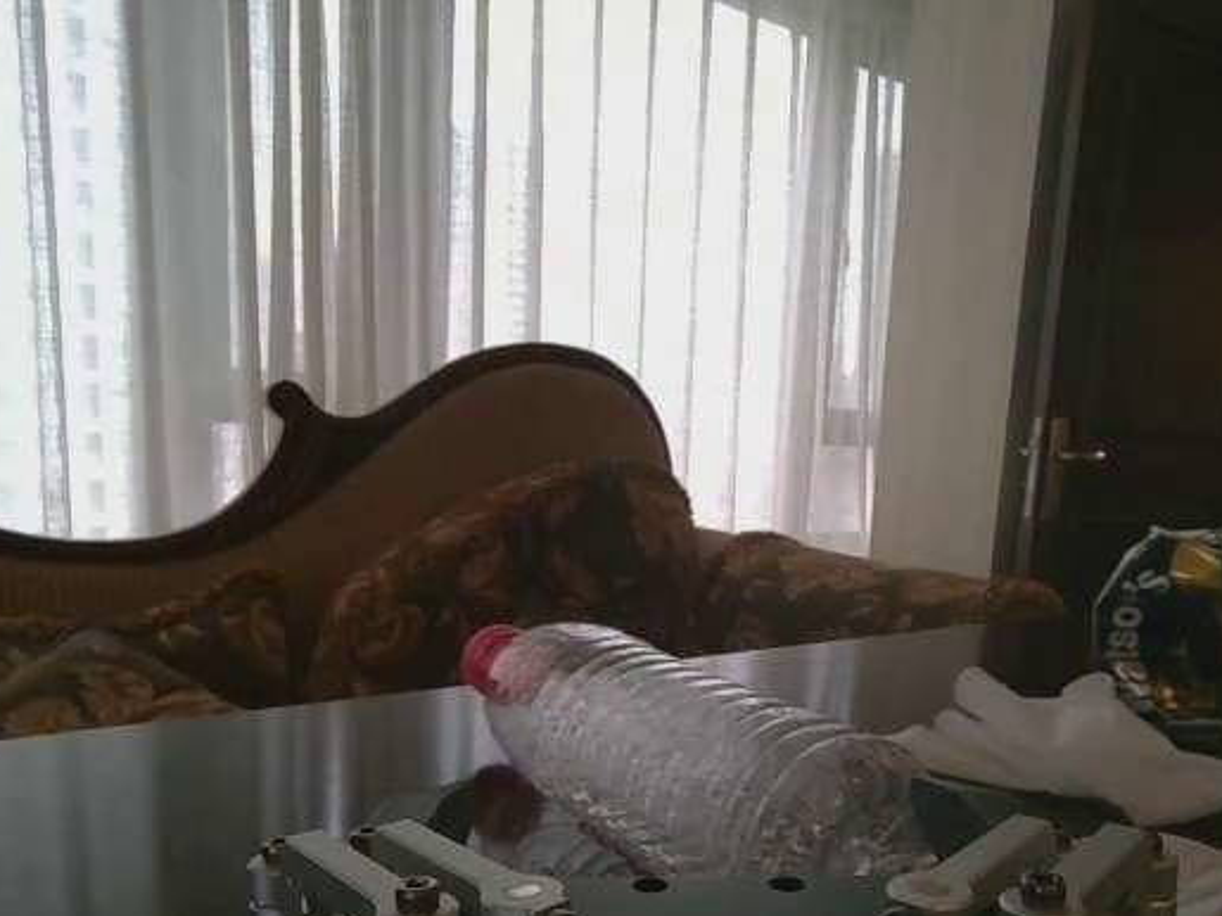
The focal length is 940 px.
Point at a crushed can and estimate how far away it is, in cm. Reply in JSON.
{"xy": [1192, 615], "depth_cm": 44.0}
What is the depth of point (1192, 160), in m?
2.142
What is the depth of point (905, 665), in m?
0.555
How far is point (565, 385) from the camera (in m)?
1.839
